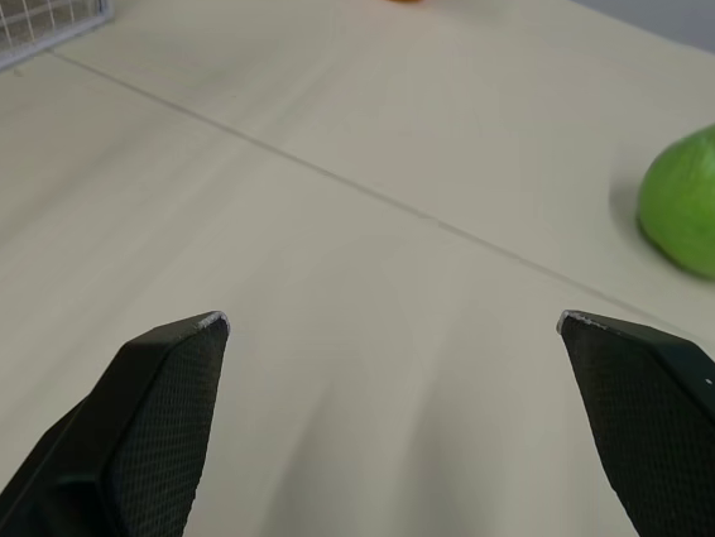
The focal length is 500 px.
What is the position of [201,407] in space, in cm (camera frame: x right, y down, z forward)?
(-2.7, 2.4, 8.3)

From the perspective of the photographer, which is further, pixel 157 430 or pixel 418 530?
pixel 418 530

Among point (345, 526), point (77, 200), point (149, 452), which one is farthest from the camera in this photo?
point (77, 200)

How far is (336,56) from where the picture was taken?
1.084 feet

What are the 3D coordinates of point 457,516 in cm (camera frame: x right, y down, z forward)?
(3.1, 7.8, 15.2)

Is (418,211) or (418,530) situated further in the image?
(418,211)

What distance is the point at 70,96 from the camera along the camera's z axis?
0.778ft

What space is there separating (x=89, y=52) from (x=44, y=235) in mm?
135

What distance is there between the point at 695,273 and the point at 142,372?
288 millimetres

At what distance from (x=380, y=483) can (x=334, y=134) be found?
186 mm

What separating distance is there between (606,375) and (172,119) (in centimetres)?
23.5

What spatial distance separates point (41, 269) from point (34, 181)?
0.164 feet

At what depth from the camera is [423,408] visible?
0.571ft

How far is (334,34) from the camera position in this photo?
348mm

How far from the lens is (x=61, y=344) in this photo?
0.528 ft

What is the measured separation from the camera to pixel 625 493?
0.077m

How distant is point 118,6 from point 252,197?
0.586 ft

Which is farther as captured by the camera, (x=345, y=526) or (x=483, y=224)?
(x=483, y=224)

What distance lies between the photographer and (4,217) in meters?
0.189

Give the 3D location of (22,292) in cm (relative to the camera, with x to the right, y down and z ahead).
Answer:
(-11.7, 0.8, 17.0)

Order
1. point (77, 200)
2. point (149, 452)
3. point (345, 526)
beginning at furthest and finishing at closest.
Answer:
point (77, 200) → point (345, 526) → point (149, 452)

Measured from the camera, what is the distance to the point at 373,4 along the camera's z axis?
398 millimetres

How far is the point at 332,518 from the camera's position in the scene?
0.143m
